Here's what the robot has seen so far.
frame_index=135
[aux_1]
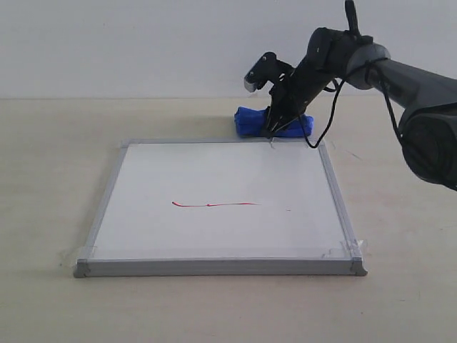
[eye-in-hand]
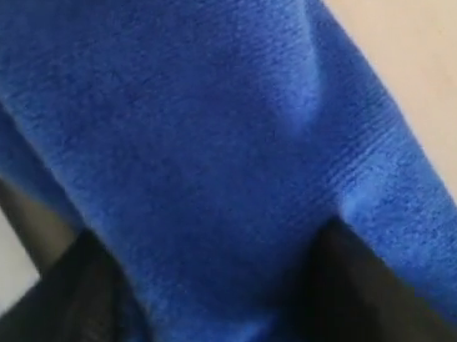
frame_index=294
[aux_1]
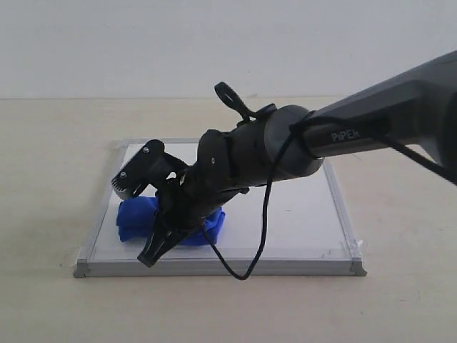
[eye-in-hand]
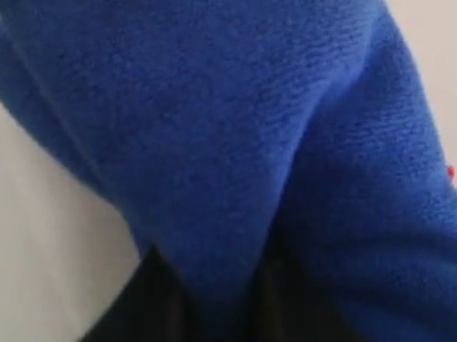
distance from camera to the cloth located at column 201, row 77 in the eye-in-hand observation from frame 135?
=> 97 millimetres
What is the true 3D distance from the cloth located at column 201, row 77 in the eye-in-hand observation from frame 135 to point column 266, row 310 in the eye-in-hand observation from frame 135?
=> 36 millimetres
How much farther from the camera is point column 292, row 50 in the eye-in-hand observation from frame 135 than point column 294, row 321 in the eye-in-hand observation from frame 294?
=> 23 millimetres
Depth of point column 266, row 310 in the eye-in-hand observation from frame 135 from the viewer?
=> 93 millimetres
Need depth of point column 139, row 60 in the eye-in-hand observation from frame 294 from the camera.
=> 90 millimetres
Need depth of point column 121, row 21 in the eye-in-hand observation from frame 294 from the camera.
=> 90 millimetres
